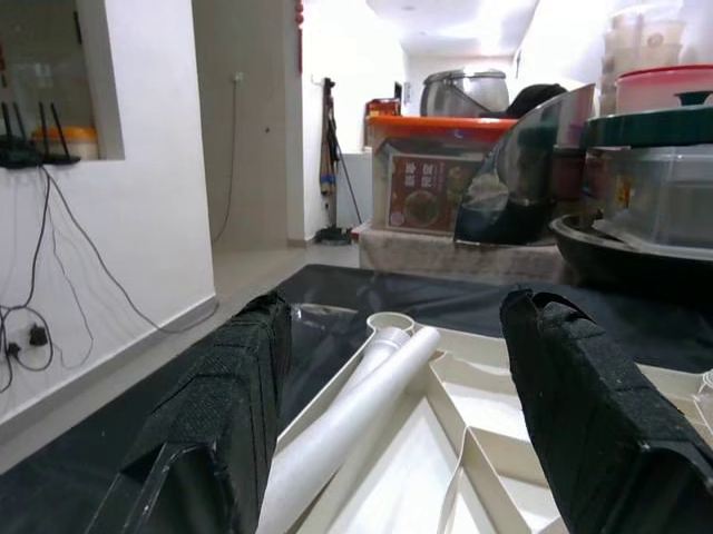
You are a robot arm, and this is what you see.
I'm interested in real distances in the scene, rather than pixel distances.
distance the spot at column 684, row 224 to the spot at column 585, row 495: 69 cm.
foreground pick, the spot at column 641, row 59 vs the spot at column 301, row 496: The spot at column 301, row 496.
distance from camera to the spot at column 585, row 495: 7 cm.
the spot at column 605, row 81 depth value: 116 cm.
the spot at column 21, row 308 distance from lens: 131 cm.
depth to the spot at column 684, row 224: 62 cm.
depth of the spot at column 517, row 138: 98 cm.
